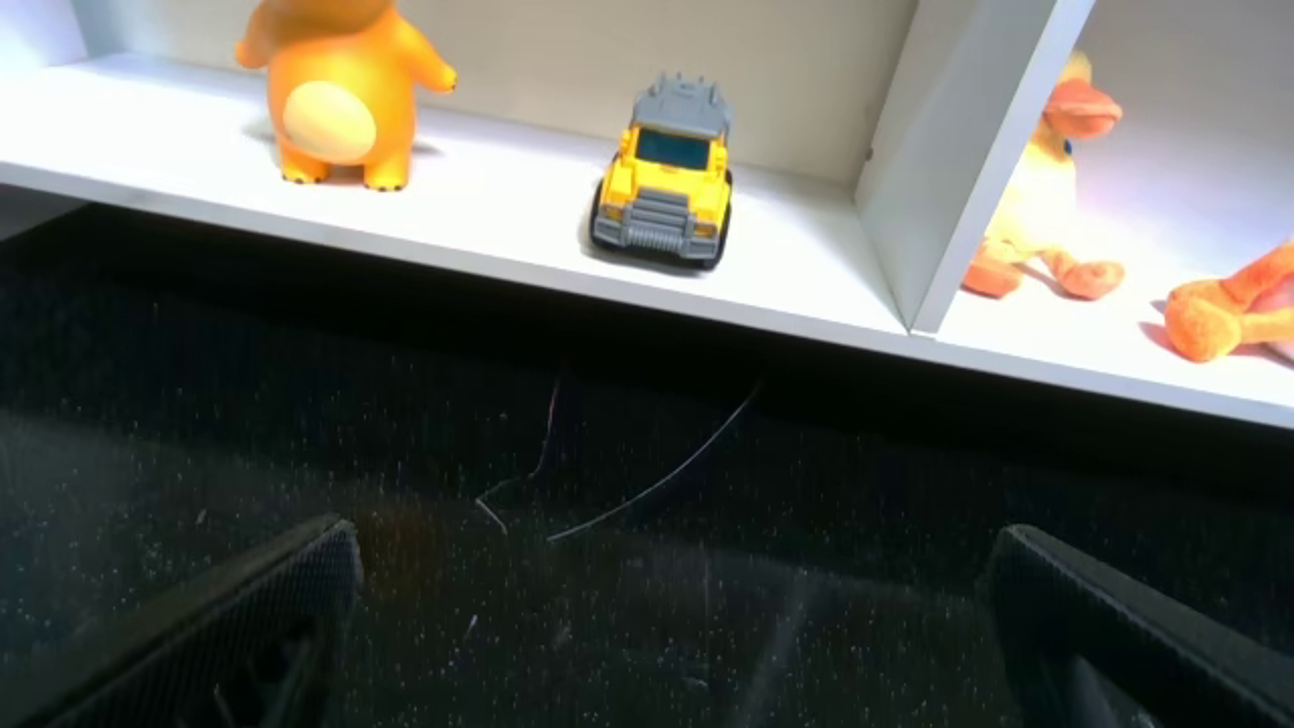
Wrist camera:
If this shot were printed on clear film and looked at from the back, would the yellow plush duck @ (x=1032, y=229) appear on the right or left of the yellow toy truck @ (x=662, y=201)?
Left.
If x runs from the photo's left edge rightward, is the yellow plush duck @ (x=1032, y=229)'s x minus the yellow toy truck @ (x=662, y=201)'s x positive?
Yes.
